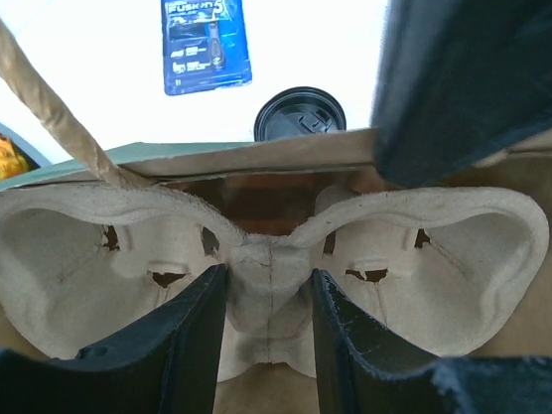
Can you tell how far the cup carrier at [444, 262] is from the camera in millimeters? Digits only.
175
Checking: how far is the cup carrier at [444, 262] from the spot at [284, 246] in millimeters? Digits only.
88
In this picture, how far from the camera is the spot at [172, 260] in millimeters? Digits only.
177
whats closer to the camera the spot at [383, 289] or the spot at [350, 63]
spot at [383, 289]
